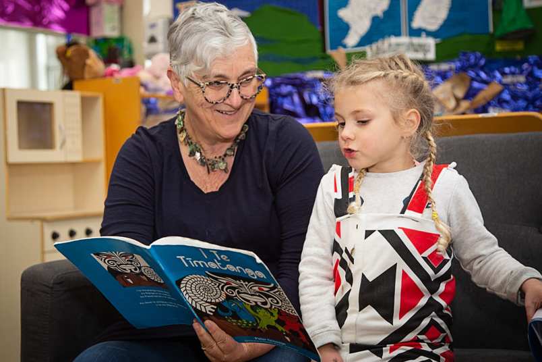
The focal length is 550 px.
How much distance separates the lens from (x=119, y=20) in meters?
4.79

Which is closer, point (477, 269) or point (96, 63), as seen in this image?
point (477, 269)

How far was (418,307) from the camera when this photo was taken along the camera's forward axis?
1027 millimetres

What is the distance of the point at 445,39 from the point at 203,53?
2530mm

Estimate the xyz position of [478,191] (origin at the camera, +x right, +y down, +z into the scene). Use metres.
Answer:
(0.52, 0.03, 1.38)

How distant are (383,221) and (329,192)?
0.15 metres

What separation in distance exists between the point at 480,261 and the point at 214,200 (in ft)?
1.95

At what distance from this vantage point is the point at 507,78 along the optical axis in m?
3.16

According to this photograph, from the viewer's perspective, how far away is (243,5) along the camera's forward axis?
4062 mm

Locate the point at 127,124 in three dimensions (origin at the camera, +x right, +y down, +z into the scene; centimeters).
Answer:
(-86, -34, 330)

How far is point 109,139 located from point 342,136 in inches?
104

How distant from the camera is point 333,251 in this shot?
3.69 ft

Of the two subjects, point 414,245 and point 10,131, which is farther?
point 10,131

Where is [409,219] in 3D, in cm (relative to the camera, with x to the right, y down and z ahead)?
(26, 7, 104)

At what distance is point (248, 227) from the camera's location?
126cm

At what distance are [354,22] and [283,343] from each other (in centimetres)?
307

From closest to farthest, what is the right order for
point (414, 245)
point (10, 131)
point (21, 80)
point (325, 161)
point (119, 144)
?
point (414, 245), point (325, 161), point (10, 131), point (119, 144), point (21, 80)

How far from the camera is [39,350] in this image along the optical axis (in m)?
1.25

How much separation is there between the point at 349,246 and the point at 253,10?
10.7 feet

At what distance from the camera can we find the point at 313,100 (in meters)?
3.57

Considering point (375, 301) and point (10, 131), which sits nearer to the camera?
point (375, 301)

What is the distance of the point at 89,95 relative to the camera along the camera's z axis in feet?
10.7

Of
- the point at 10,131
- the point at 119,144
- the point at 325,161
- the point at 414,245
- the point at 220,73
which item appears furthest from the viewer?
the point at 119,144
